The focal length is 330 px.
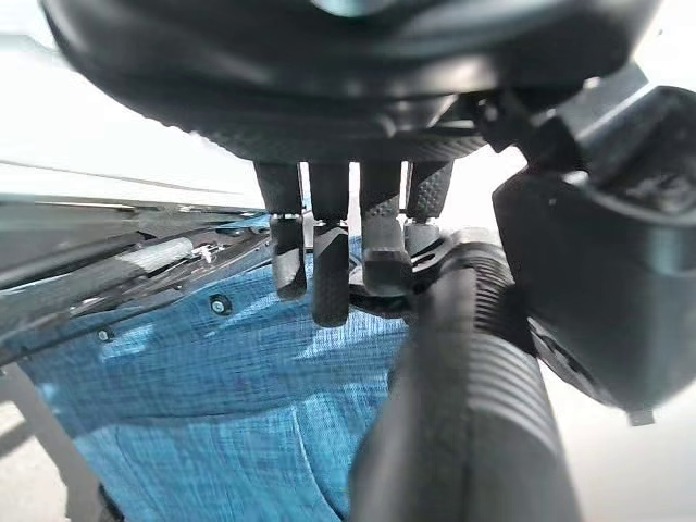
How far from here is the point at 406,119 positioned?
6.5cm

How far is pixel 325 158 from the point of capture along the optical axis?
0.085m

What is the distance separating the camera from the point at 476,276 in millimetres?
83

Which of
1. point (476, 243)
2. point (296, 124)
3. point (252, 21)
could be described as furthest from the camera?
point (476, 243)

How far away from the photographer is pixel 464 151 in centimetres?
8.5

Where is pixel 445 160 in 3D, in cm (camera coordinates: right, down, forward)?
(2.2, -3.1, 9.1)

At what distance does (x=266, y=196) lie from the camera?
12.6 cm

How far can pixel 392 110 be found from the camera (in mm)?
60

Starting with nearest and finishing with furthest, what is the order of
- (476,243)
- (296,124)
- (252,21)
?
(252,21), (296,124), (476,243)

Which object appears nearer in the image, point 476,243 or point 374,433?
point 374,433

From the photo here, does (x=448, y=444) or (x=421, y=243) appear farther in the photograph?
(x=421, y=243)

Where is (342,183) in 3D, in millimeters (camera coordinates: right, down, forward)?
(-8, -32, 118)

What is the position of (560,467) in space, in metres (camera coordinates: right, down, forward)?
(0.029, 0.029, 0.049)

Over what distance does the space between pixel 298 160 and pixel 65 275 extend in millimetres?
206

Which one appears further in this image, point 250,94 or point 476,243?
point 476,243

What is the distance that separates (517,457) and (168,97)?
80 millimetres

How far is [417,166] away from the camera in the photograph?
4.45 inches

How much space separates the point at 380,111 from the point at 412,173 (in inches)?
2.22

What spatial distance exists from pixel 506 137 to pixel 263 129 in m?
0.047

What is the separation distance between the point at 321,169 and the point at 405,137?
44 millimetres

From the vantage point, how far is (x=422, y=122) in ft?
0.221

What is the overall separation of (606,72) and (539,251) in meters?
0.031

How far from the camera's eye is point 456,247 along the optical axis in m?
0.105
